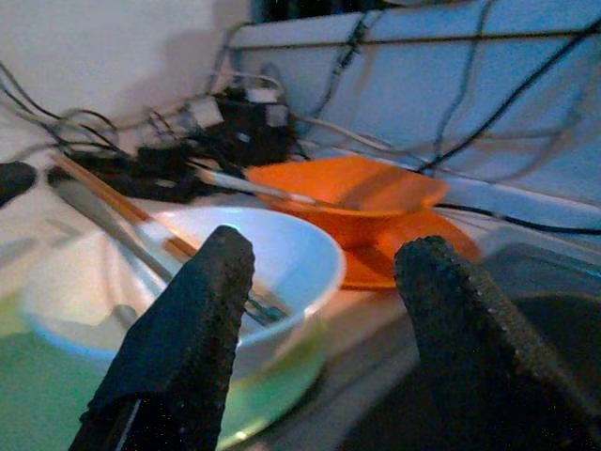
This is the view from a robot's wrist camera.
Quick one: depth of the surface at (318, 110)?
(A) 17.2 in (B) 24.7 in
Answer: B
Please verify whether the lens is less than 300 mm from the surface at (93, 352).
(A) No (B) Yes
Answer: B
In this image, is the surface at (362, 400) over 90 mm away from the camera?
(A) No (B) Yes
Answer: B
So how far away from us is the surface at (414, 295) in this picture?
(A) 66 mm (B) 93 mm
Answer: B
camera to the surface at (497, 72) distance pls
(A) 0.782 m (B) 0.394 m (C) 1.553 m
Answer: B
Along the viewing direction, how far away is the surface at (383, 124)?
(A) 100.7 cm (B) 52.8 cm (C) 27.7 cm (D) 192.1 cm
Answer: B
